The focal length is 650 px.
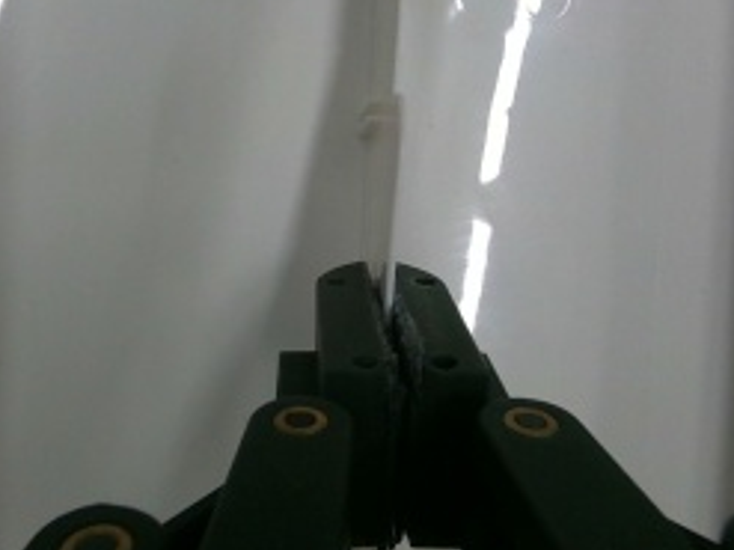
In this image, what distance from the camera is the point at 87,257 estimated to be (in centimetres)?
12.2

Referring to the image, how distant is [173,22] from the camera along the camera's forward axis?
121 mm

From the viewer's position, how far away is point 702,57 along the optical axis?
0.144 metres

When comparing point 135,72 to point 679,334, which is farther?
point 679,334

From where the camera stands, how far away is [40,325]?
0.121 m

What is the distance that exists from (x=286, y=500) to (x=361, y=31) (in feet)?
0.325

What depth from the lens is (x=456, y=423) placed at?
0.260 feet

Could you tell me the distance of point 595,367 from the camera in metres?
0.145

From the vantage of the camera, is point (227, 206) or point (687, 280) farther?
point (687, 280)

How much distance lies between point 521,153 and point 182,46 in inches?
2.86

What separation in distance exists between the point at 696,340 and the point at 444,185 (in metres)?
0.068

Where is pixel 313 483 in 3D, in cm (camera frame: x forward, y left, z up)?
(6.3, 0.5, -2.0)

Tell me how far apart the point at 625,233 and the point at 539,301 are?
0.024 m

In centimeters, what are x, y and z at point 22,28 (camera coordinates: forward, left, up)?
(11.7, 6.6, 4.7)

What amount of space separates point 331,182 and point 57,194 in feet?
0.177

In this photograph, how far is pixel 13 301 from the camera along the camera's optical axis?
120 mm

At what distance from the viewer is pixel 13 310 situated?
4.73 inches

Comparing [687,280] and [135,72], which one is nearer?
[135,72]

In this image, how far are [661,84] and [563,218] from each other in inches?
1.40

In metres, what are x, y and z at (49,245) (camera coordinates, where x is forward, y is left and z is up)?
(0.121, 0.062, 0.006)

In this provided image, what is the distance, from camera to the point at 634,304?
0.146 metres
